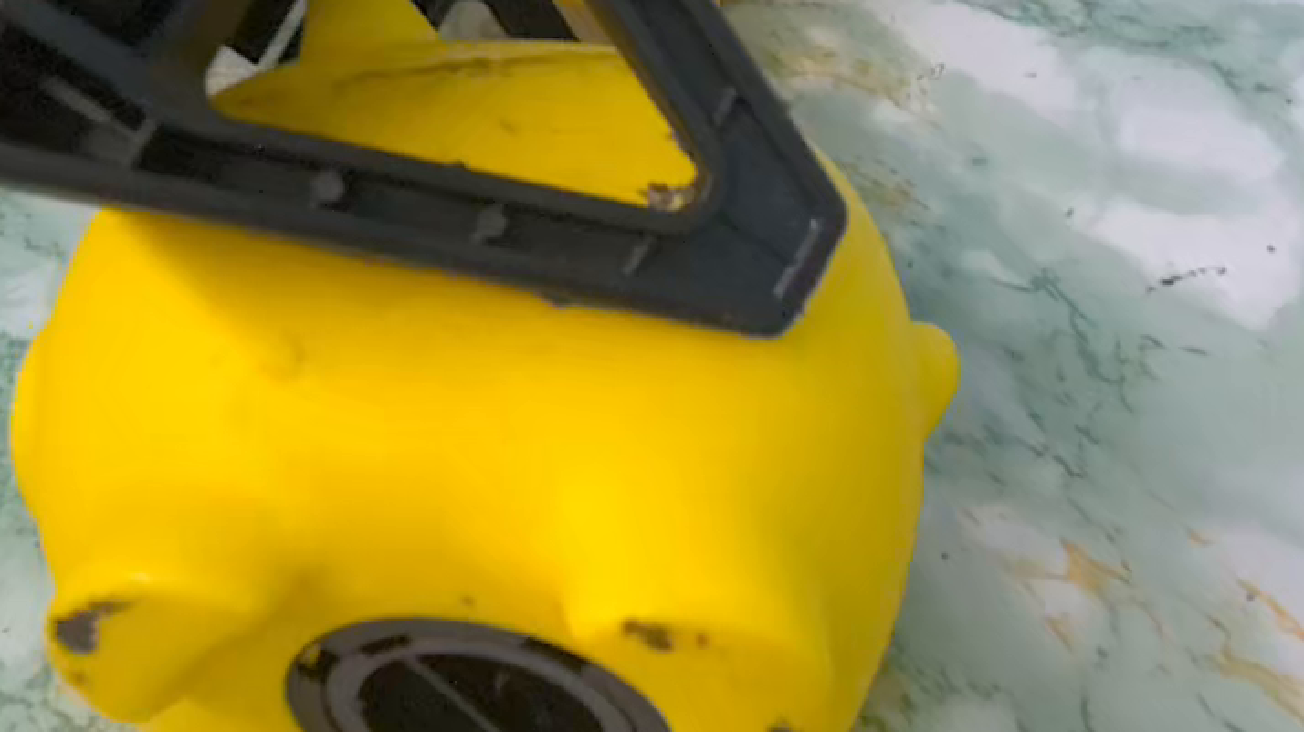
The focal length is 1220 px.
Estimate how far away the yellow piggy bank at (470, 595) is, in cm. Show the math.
Real size ≈ 8.5 cm
Edges: (53, 601), (901, 590)
Apparent size = √((901 − 53)² + (601 − 590)²) = 848 px
Depth = focal length × real size ÷ apparent size = 1220 × 8.5 ÷ 848 = 12.2 cm
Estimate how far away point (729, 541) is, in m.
0.11
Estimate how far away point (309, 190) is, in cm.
10.6
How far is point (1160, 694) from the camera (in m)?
0.18
